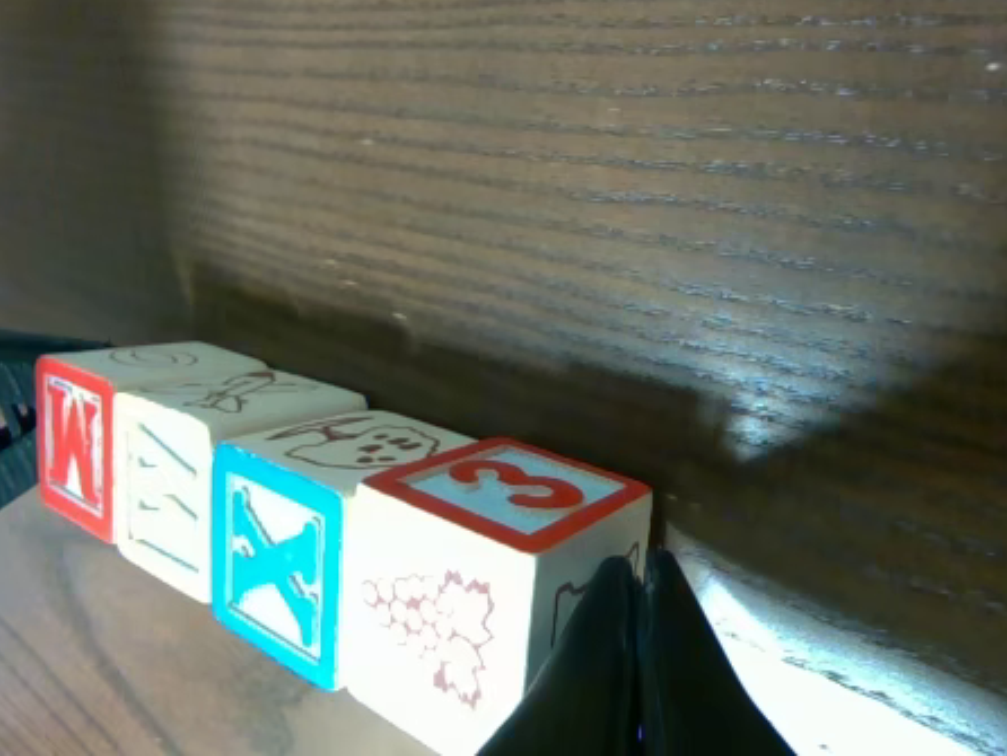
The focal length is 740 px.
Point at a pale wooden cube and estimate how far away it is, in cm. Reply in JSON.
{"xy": [484, 529], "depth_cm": 8.7}
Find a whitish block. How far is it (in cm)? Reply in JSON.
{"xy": [290, 472], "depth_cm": 10.1}
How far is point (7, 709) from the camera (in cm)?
23.7
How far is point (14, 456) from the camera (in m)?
0.149
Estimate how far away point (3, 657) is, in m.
0.235
